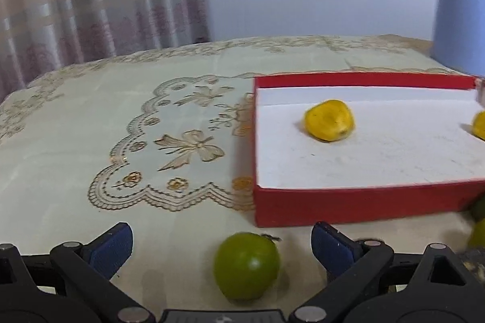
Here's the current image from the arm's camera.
For the shallow red box at (x=354, y=206) to get to the round green fruit at (x=246, y=267), it must be dragged across the image to the left.
Considering only the image's vertical axis, the way the round green fruit at (x=246, y=267) lies from the shallow red box at (x=354, y=206) is down.
